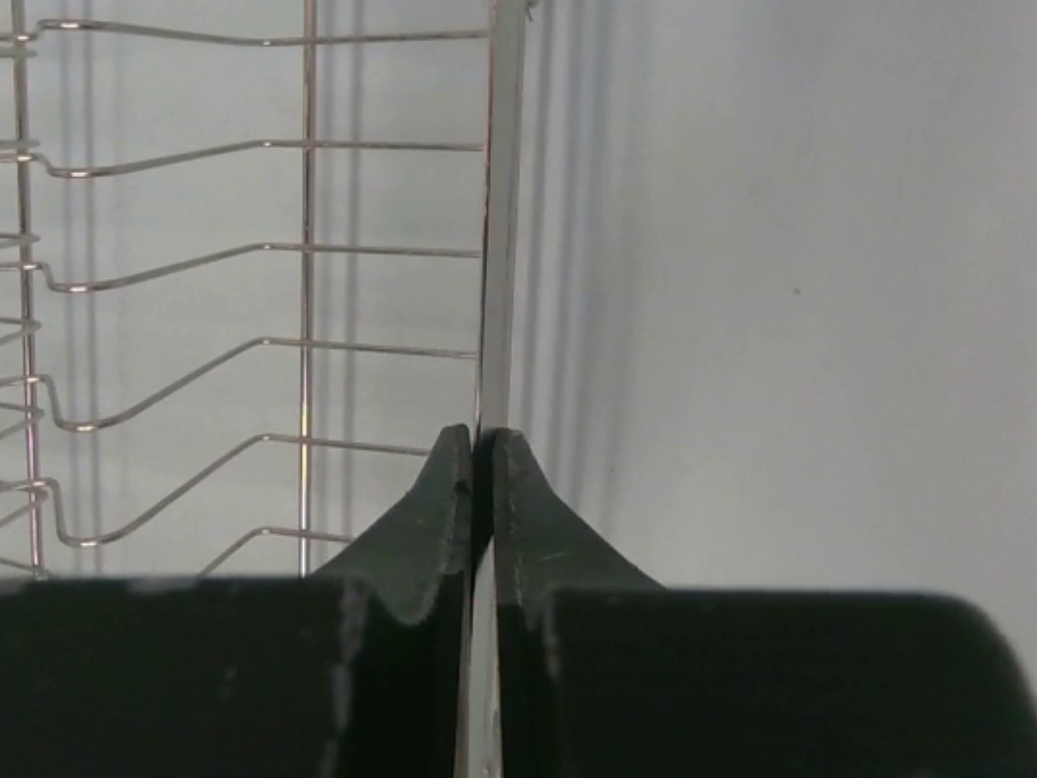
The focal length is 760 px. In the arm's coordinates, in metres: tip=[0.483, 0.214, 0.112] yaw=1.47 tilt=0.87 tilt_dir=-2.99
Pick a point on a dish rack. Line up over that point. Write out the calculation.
Dish rack: pixel (88, 175)
Where the gripper would land: (570, 399)
Offset right in the image ≈ -0.174 m
Offset up in the image ≈ 0.077 m
Image right, in the arm's axes = (cos(yaw), sin(yaw)) = (cos(1.47), sin(1.47)) = (0.101, 0.995)
Image up, in the arm's axes = (-sin(yaw), cos(yaw)) = (-0.995, 0.101)
Move = offset right × image right + offset up × image up = -0.174 × (0.101, 0.995) + 0.077 × (-0.995, 0.101) = (-0.094, -0.165) m
Target = tip + move = (0.483, 0.214) + (-0.094, -0.165) = (0.389, 0.049) m
Length of the move = √((-0.094)² + (-0.165)²) = 0.190 m
Lined up already (within 0.02 m)? 0.190 ≥ 0.02, so no
